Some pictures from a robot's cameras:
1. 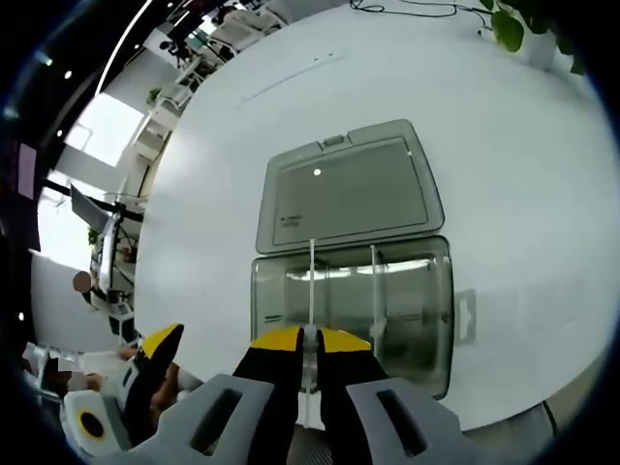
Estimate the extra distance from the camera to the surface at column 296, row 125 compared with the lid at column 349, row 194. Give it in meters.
The surface at column 296, row 125 is 0.096 m farther back.

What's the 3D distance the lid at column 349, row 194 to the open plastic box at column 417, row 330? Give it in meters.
Around 0.135 m, point to point.

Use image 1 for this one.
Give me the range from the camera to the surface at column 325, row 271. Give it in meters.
Roughly 0.197 m.

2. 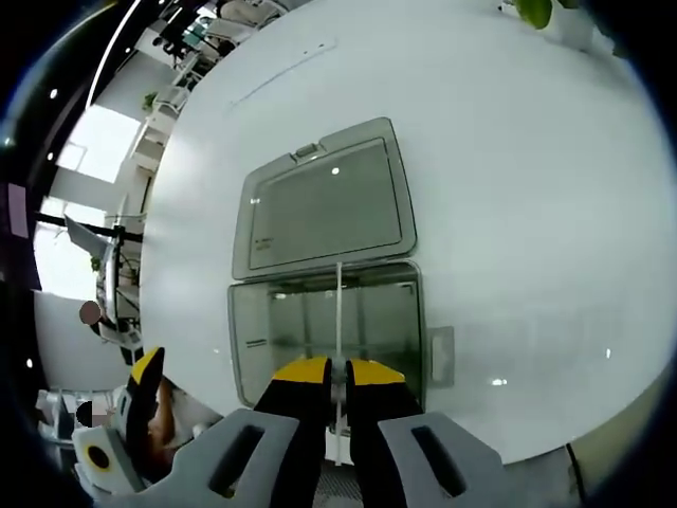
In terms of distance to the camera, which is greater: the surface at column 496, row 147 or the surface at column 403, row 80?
I think the surface at column 403, row 80.

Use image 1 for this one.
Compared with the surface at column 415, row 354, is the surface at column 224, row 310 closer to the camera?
No

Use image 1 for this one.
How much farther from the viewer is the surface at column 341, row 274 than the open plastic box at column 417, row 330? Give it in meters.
Approximately 0.045 m.

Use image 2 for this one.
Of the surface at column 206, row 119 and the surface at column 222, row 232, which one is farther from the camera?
the surface at column 206, row 119

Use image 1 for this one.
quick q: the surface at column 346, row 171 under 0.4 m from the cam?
Yes

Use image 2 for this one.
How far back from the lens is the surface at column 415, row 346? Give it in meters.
That's 0.152 m.

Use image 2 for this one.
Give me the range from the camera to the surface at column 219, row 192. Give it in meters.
Its depth is about 0.306 m.

